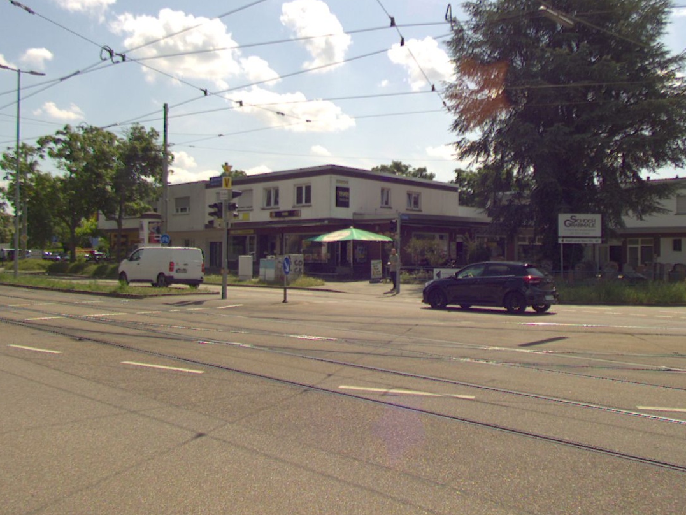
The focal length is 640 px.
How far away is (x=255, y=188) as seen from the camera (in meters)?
45.0

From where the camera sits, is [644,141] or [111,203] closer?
[644,141]

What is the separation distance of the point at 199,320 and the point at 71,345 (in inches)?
182

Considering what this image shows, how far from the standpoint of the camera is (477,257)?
37.6m

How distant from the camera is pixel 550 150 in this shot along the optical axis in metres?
31.2

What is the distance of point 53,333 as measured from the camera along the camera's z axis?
1273 centimetres

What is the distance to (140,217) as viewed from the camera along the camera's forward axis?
51.6m

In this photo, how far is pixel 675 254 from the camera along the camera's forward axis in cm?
4736

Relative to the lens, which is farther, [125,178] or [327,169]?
[125,178]

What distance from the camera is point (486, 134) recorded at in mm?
38762

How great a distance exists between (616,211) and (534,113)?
23.9ft

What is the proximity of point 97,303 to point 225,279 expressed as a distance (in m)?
16.5

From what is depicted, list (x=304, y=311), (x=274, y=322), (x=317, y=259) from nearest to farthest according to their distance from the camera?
(x=274, y=322)
(x=304, y=311)
(x=317, y=259)

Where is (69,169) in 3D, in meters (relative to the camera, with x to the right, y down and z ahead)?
(-19.47, -6.15, 45.88)

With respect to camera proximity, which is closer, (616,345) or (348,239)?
(616,345)

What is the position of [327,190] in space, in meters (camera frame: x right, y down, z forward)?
(-0.94, -4.06, 39.82)

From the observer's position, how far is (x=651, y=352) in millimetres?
10434

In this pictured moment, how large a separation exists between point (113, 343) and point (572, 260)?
1185 inches

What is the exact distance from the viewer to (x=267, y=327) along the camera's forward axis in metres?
14.1

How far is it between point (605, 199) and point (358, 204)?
50.5 feet

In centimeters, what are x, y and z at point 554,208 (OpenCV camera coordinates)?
(1207, -269, 3571)

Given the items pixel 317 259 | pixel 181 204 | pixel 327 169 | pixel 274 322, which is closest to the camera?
pixel 274 322

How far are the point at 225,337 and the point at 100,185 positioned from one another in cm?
3650
